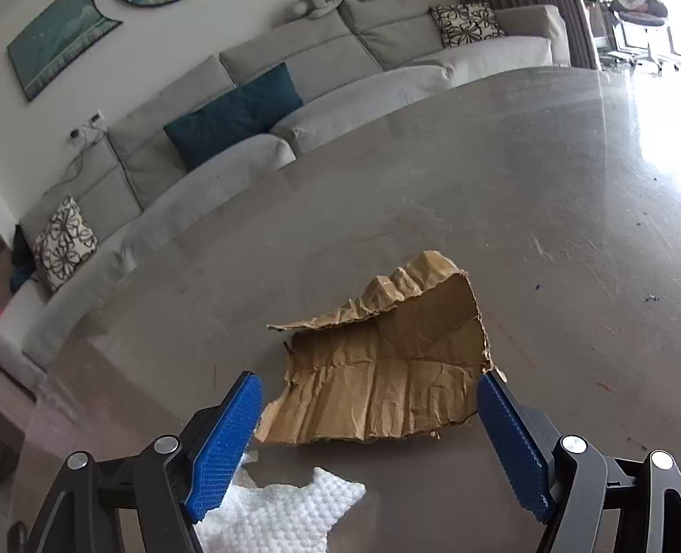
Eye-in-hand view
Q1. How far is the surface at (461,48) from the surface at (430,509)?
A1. Best guess: 176 centimetres.

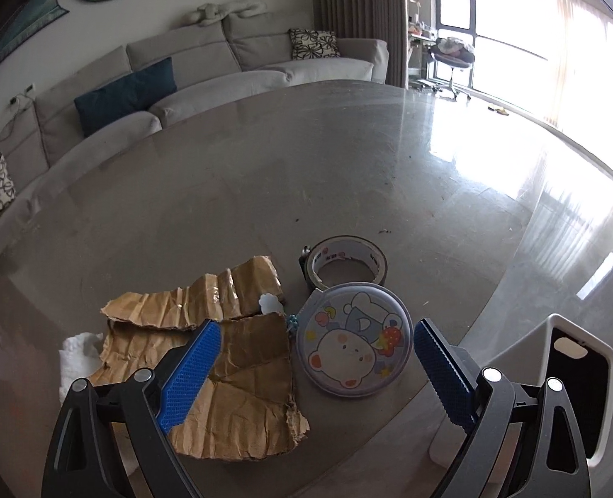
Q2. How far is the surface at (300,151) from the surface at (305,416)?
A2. Best guess: 27 centimetres.

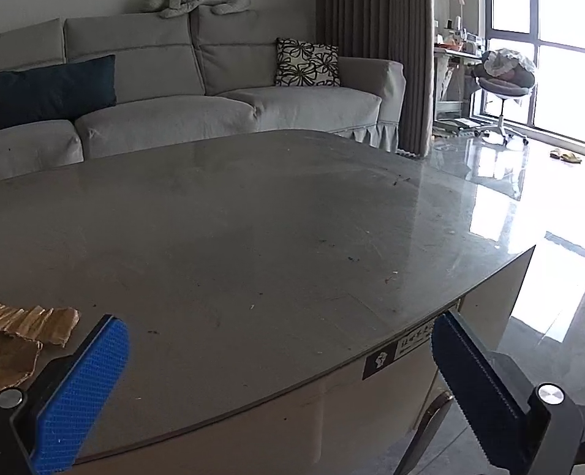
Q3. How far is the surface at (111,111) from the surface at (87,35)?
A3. Best guess: 59 centimetres.

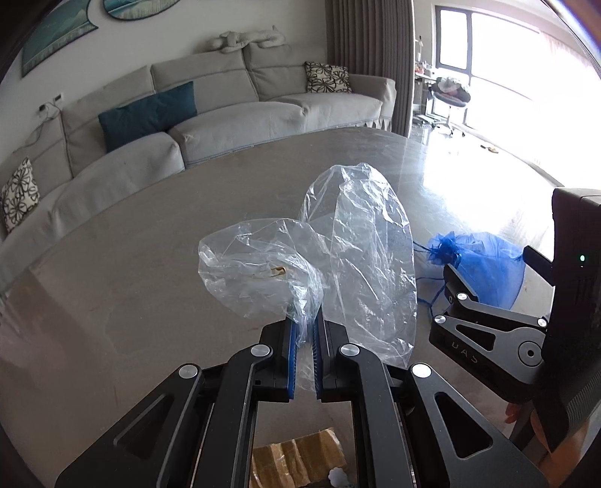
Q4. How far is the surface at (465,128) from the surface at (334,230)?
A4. Best guess: 372 centimetres.

